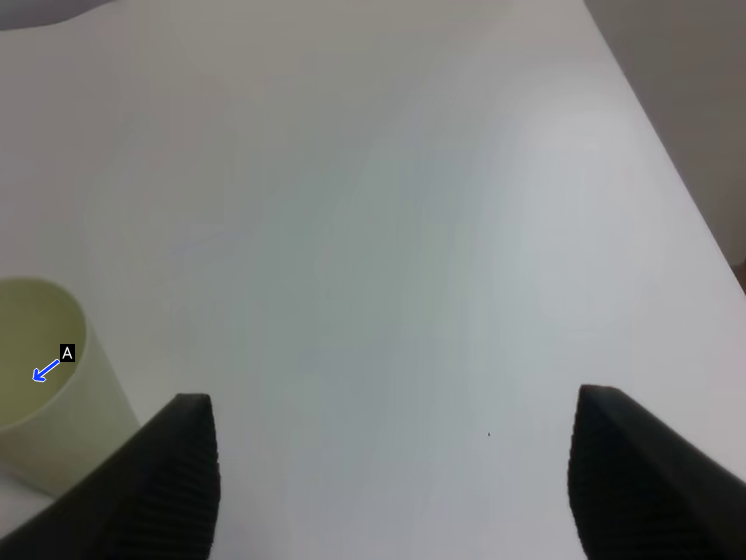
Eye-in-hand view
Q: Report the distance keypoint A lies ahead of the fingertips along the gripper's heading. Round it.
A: 14 cm.
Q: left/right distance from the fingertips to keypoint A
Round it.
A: 16 cm left.
